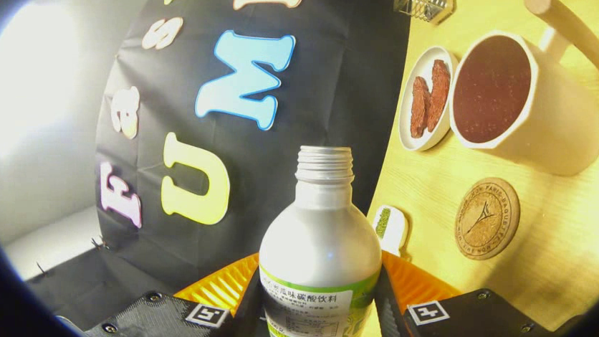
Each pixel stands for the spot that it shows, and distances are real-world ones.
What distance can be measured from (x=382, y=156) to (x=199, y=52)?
723mm

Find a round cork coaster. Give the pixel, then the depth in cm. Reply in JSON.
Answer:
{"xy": [487, 219], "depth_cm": 15.7}

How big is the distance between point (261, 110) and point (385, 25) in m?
0.488

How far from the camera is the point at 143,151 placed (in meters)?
0.765

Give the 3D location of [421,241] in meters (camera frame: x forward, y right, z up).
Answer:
(0.273, 0.162, -0.117)

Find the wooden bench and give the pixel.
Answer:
(571, 249)

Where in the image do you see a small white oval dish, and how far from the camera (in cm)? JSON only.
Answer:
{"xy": [425, 99], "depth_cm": 33.9}

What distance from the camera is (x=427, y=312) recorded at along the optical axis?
0.061 metres

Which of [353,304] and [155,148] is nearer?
[353,304]

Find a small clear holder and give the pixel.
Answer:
[423, 0]

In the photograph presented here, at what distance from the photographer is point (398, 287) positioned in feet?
0.294

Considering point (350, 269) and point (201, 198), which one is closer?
point (350, 269)

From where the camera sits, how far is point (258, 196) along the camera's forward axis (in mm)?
684

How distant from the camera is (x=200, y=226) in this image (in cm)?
74.1

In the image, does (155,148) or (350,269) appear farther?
(155,148)

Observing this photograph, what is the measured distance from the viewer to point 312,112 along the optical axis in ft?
2.051

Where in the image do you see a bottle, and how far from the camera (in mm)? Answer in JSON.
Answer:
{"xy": [319, 249], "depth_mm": 92}

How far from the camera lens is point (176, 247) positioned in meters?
0.779

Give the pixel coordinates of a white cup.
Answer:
(542, 113)

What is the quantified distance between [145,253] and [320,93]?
3.417 ft

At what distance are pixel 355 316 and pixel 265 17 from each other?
0.849m

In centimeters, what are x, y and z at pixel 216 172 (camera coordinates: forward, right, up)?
(70.1, -26.0, -1.6)

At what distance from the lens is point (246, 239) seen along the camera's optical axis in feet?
2.331
